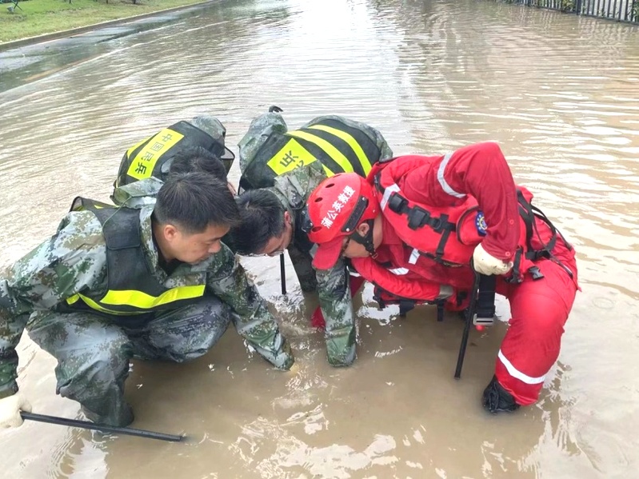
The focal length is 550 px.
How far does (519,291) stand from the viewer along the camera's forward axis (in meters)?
2.45

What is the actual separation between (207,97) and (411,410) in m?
6.73

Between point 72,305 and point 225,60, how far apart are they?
31.5 ft

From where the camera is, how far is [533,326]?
2.28 metres

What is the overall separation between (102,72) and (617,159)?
9.56m

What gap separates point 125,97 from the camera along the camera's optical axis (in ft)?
28.4

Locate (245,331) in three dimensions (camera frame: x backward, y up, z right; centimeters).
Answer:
(-275, -46, -37)

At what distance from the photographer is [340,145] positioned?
10.6 ft

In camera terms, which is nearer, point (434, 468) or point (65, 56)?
point (434, 468)

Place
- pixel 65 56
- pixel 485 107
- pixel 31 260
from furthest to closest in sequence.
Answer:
pixel 65 56 > pixel 485 107 > pixel 31 260

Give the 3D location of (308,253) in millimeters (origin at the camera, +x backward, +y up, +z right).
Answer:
(-3150, -82, -64)

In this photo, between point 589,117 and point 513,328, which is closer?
point 513,328

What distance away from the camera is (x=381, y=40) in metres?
11.9

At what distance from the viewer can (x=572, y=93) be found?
6.64 meters

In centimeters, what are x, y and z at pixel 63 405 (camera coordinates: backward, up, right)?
(-268, -81, -125)

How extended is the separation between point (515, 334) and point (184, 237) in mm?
1433

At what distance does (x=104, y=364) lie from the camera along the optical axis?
91.3 inches

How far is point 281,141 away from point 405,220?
3.44 feet

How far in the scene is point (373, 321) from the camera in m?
3.16

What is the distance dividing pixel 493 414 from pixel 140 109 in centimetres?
692

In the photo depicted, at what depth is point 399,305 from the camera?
293cm

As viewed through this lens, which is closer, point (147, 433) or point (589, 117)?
point (147, 433)

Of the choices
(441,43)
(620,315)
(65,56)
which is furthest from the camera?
(65,56)
